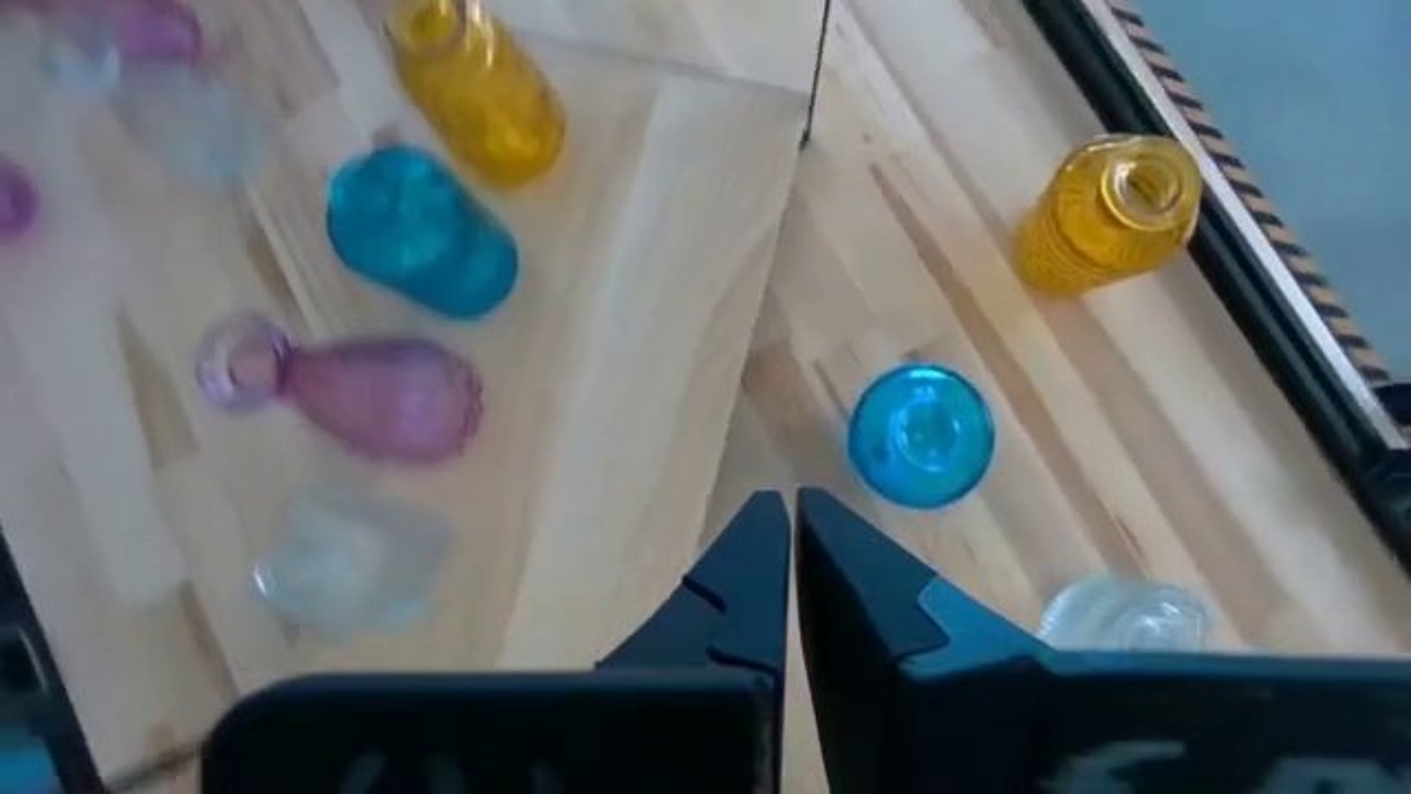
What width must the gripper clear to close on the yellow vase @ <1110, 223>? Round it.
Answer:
Around 0.07m across.
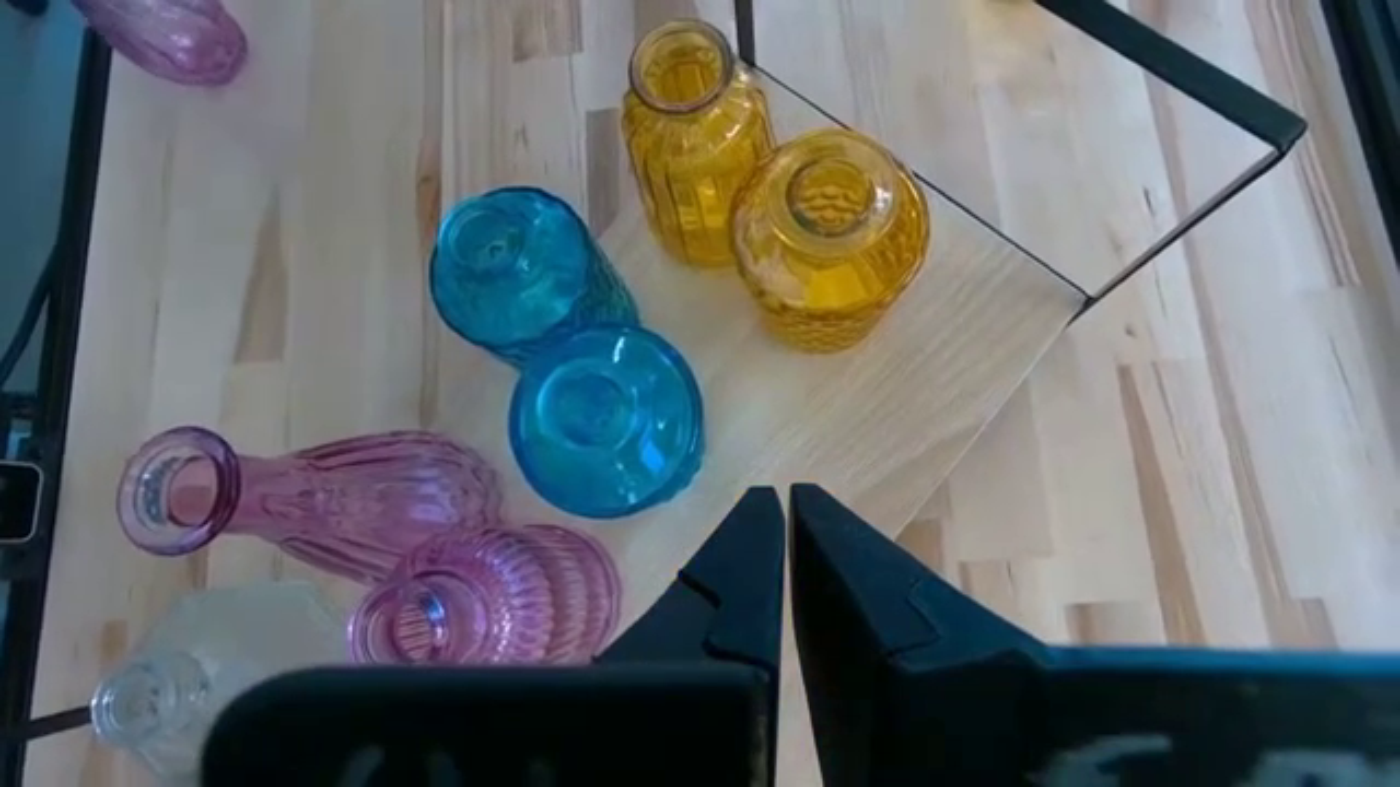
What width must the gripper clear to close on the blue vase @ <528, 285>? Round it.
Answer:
Around 0.06m across.
